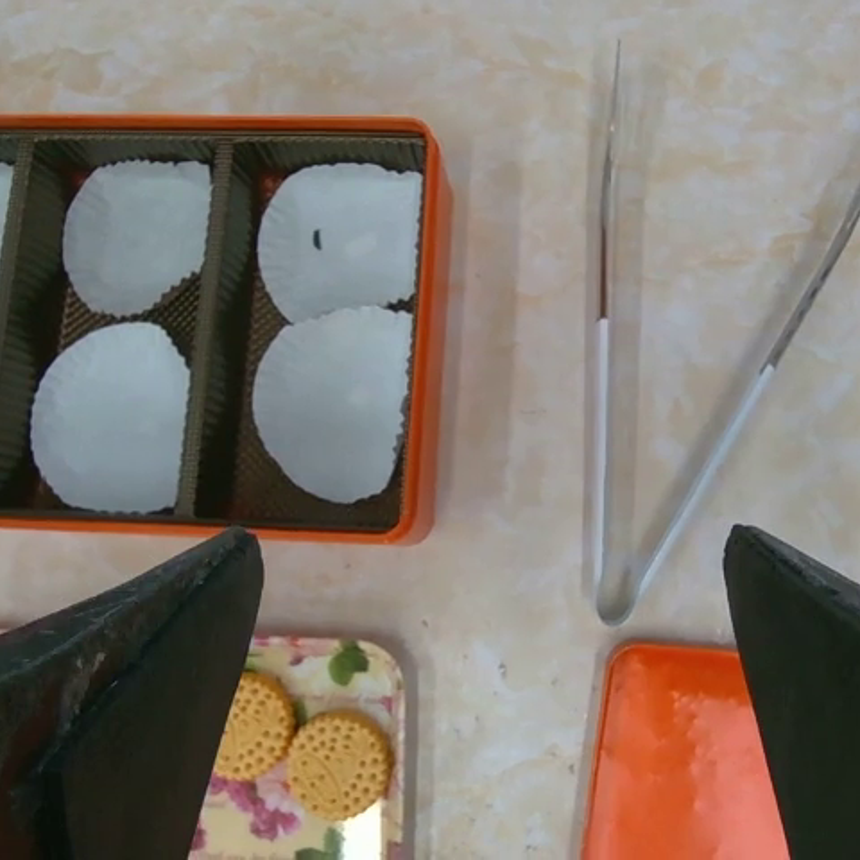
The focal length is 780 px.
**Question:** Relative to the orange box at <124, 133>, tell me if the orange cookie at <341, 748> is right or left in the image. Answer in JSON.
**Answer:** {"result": "right"}

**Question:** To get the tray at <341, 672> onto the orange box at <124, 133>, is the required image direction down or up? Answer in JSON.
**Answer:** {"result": "up"}

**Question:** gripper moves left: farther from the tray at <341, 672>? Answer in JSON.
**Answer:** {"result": false}

